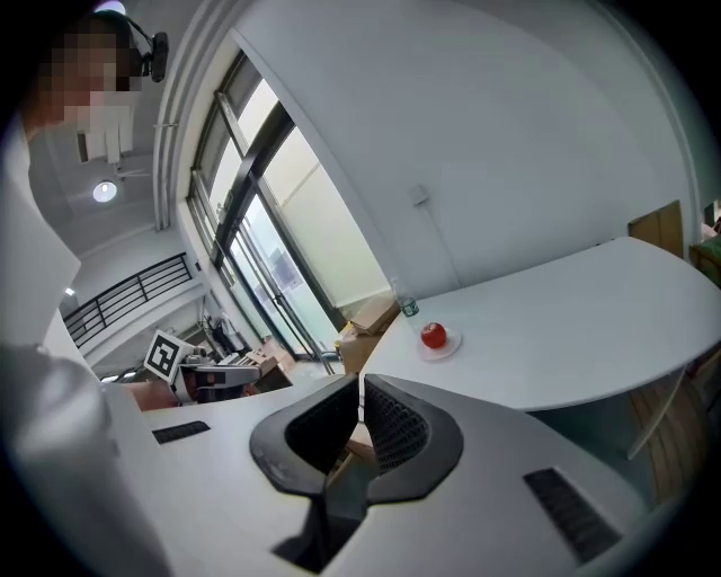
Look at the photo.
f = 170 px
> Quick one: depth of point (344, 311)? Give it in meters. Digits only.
1.703
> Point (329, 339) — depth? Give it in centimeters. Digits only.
200.6
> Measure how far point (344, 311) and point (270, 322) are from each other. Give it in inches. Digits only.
65.3
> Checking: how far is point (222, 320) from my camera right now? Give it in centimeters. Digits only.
275.6
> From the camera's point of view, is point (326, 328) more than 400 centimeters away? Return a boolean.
false
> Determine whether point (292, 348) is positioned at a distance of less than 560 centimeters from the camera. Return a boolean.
true
